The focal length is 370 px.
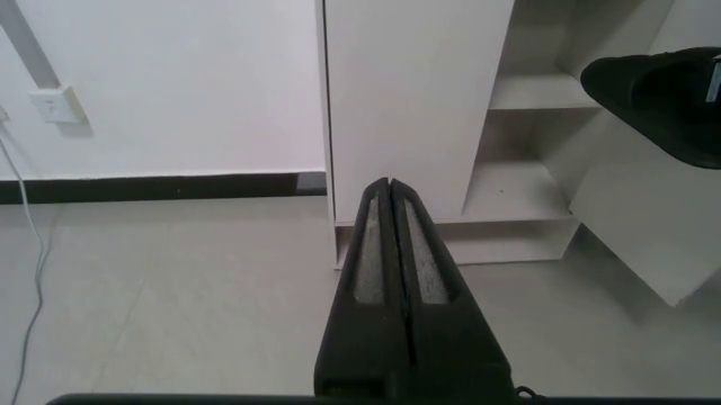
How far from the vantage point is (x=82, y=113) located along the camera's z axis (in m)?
0.672

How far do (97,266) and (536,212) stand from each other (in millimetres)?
807

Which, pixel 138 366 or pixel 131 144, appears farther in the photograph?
pixel 131 144

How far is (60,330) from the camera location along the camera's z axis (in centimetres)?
58.4

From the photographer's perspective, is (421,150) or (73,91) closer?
(421,150)

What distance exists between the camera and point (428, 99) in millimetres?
467

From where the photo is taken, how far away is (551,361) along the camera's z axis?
56.8 centimetres

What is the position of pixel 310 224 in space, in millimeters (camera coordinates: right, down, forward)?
(-97, 32, 762)

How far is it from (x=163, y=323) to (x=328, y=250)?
307 mm

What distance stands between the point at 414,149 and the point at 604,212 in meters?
0.320

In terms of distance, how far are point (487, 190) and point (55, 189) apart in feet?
2.875

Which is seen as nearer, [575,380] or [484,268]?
[575,380]

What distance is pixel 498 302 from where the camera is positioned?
25.45 inches

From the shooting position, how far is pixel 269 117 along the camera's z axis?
70.7 centimetres

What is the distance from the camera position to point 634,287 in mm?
678

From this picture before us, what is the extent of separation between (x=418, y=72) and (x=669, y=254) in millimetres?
406

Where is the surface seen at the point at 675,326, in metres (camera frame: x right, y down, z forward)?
(0.551, 0.204, 0.617)

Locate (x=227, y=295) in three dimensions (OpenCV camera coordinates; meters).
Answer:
(-0.227, 0.151, 0.638)

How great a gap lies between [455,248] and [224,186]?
0.499 m

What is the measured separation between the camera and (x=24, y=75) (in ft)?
2.046

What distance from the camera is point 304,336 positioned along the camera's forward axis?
0.587 metres
